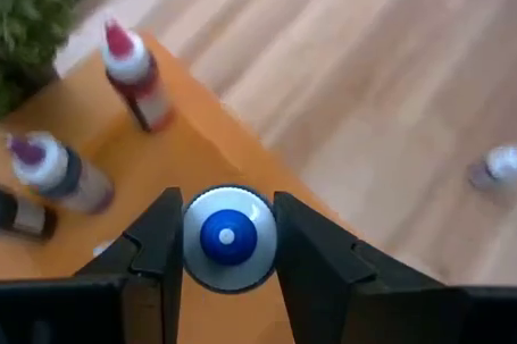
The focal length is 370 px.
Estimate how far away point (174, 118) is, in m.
0.31
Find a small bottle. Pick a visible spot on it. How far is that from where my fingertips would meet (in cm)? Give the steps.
Where the fingertips would meet: pixel (239, 211), depth ≈ 11.0 cm
Small bottle: pixel (132, 72), depth ≈ 22.9 cm
Forward = object depth - fingertip depth = 22.9 - 11.0 = 11.9 cm
Right of the fingertips ≈ -5.5 cm
Down from the fingertips ≈ -6.6 cm
Distance = √(forward² + right² + down²) = √(11.9² + (-5.5)² + (-6.6)²) = 14.7 cm
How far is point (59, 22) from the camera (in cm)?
20.1
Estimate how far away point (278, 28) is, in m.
0.34
